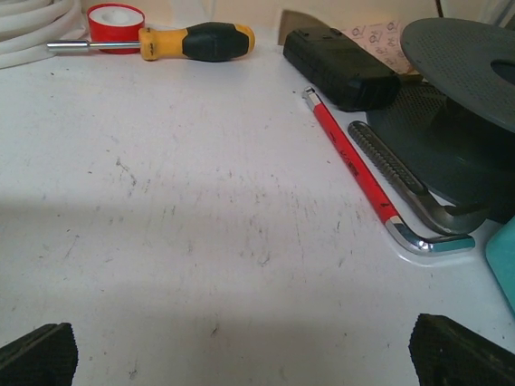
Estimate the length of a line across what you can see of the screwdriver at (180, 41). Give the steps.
True span ≈ 18.4 cm
Edge pixels: (49, 41), (254, 41)
Apparent span = 254 − 49 = 205 px
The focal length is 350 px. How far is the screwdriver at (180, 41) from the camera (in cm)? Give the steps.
Distance from the camera = focal length × true span ÷ apparent span = 350 × 18.4 ÷ 205 = 31.4 cm
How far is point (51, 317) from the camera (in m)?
0.16
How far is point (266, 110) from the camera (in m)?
0.30
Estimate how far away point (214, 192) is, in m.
0.23
